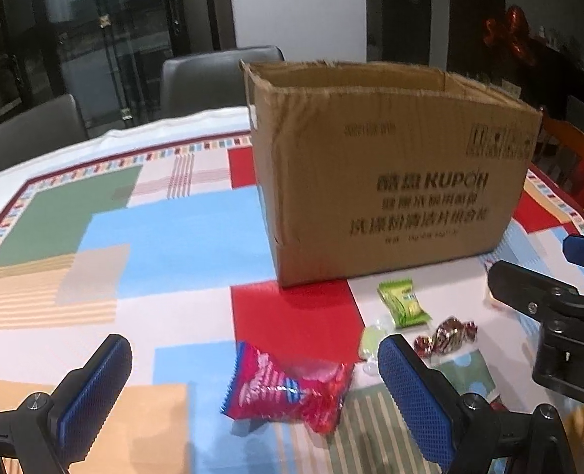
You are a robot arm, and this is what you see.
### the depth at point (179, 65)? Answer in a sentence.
From the lens, point (179, 65) is about 0.754 m away.

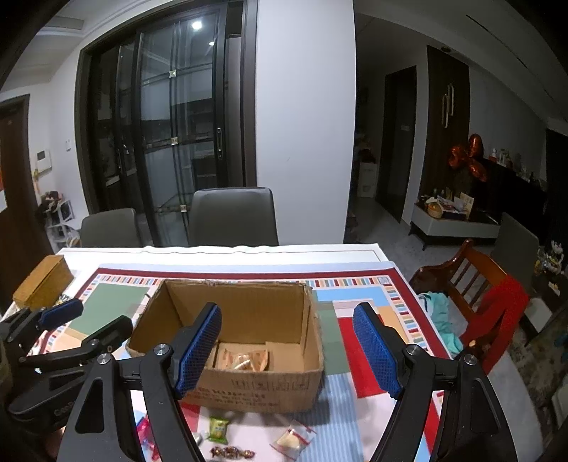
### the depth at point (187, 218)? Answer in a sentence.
From the lens, point (187, 218) is about 1.544 m away.

